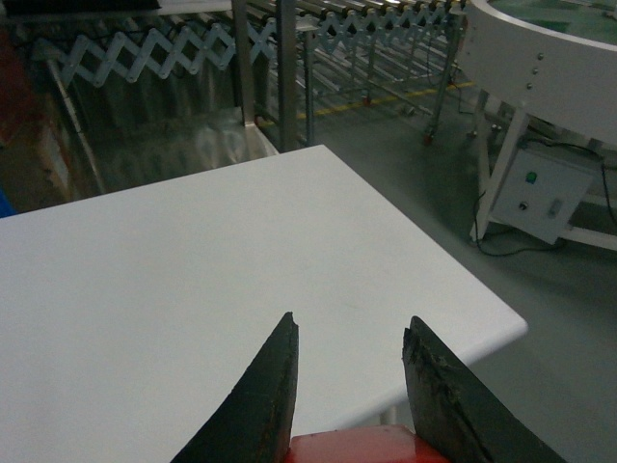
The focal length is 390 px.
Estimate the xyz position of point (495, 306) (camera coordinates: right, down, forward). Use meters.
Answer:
(0.210, 0.078, 0.446)

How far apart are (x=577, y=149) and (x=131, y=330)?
59.12 inches

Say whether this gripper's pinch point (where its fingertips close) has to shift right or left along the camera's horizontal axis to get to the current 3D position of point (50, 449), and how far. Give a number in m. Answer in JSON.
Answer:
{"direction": "left", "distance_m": 0.232}

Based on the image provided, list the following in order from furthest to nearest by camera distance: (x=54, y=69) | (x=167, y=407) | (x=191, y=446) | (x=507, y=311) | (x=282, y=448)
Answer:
(x=54, y=69) > (x=507, y=311) > (x=167, y=407) > (x=282, y=448) > (x=191, y=446)

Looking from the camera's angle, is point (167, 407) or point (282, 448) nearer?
point (282, 448)

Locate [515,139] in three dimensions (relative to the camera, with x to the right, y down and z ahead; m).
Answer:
(0.701, -0.351, 1.341)

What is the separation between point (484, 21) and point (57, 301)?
155.0 cm

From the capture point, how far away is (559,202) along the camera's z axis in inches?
53.01

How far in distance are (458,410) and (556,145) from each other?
1582mm

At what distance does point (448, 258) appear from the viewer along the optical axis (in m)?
0.51

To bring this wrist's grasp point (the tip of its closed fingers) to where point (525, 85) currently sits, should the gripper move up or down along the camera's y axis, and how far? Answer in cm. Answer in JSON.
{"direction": "up", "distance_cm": 52.5}

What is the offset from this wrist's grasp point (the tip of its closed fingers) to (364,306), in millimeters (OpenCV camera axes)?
(49, 54, 345)

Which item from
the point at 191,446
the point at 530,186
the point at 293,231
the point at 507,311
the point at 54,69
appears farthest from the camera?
the point at 530,186

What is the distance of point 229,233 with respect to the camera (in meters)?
0.55

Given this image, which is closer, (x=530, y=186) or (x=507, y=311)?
(x=507, y=311)

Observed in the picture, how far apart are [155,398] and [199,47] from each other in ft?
4.19

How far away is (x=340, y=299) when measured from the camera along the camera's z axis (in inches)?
17.85

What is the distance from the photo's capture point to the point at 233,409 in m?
0.07

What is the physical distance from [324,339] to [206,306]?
142mm

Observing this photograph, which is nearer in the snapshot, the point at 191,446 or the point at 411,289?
the point at 191,446

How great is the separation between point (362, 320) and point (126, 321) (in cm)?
26.2

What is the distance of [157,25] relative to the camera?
4.258ft

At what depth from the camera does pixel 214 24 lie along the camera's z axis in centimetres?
130.6

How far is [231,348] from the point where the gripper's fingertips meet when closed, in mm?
327

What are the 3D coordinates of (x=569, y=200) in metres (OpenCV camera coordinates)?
(0.880, -0.136, 1.325)

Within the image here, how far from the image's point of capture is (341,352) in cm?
39.7

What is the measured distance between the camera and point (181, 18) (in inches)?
53.47
